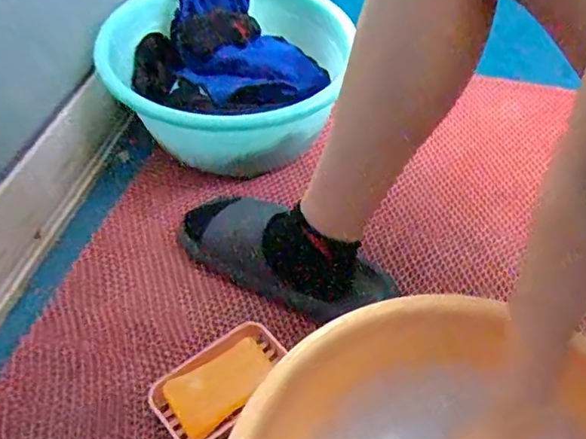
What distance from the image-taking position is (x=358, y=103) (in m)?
0.519

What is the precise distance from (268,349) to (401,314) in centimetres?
16.9

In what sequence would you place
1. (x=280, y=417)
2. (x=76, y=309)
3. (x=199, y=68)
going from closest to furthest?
(x=280, y=417)
(x=76, y=309)
(x=199, y=68)

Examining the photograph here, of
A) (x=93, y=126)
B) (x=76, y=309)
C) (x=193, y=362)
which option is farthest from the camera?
(x=93, y=126)

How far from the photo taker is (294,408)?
1.426 ft

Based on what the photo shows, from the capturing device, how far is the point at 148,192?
705 mm

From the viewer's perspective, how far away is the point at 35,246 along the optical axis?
627 mm

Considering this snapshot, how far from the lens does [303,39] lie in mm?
798

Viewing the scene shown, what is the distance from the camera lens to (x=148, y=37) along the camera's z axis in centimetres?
75.1

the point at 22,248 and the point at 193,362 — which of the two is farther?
the point at 22,248

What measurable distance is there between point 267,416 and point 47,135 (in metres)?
0.400

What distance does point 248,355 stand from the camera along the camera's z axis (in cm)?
56.0

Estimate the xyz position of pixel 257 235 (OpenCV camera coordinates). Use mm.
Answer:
(-38, 19, 607)

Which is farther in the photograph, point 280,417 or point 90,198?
point 90,198

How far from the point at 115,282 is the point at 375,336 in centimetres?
32.4

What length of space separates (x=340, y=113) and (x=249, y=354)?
0.260 metres

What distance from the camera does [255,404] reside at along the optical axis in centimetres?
42.5

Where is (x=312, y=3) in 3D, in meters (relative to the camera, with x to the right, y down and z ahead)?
(0.031, -0.308, 0.800)

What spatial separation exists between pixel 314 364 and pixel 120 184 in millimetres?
373

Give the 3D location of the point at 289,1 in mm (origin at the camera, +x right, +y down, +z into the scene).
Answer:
(-3, -303, 785)

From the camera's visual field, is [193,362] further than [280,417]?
Yes

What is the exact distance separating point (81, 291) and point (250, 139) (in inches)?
9.93

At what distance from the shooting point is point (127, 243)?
2.195ft
